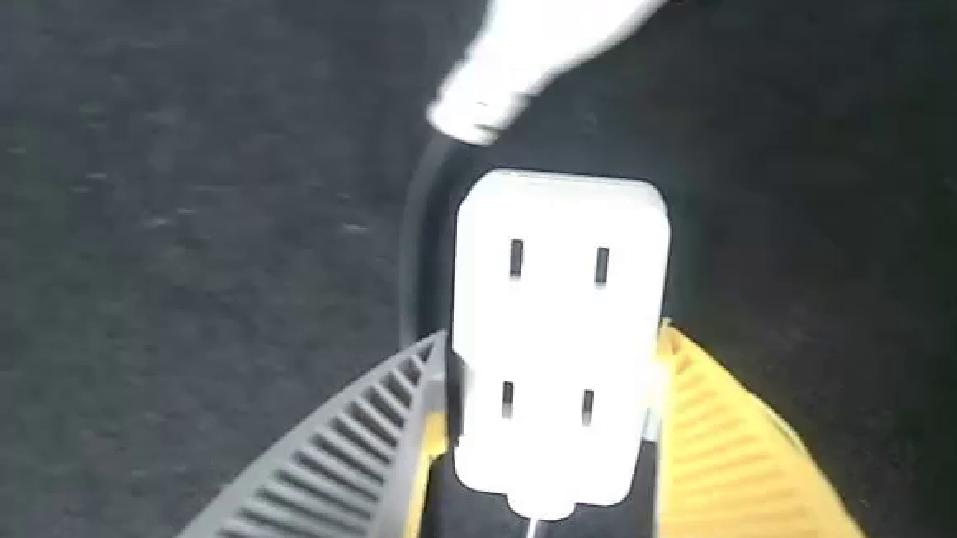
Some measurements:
the held socket breadth - 3.0 centimetres
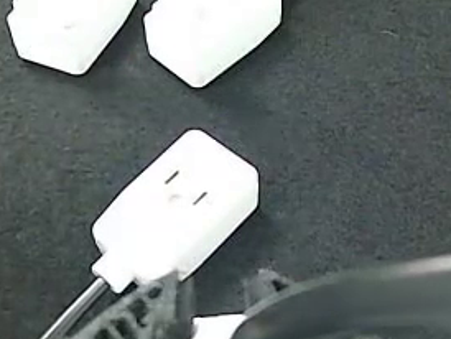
the white outlet socket breadth - 3.3 centimetres
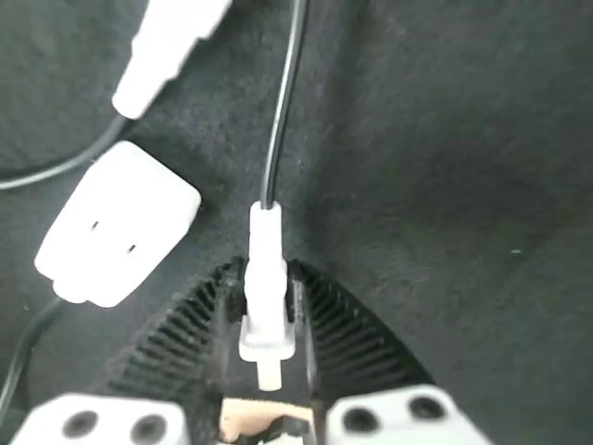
the outlet socket breadth - 3.0 centimetres
